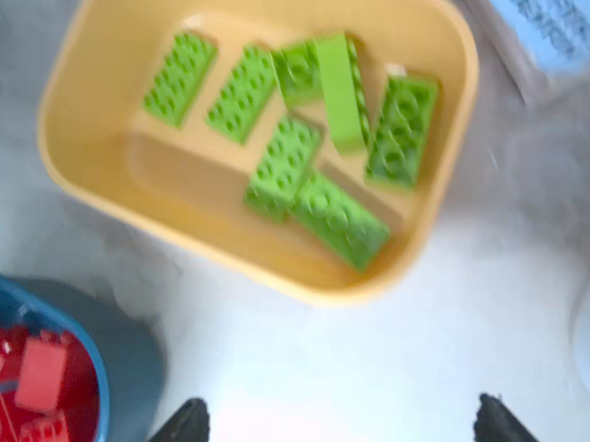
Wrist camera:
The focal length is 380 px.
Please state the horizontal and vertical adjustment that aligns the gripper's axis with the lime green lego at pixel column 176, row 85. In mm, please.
left: 126; up: 43
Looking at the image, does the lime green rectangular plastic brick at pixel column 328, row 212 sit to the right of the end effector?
no
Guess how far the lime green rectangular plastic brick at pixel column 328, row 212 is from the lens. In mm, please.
247
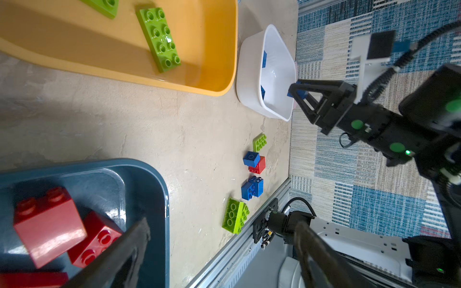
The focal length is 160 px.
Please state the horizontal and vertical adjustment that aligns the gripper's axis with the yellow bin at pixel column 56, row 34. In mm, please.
left: 140; up: 102
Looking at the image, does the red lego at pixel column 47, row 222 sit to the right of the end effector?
no
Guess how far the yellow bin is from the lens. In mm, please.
134
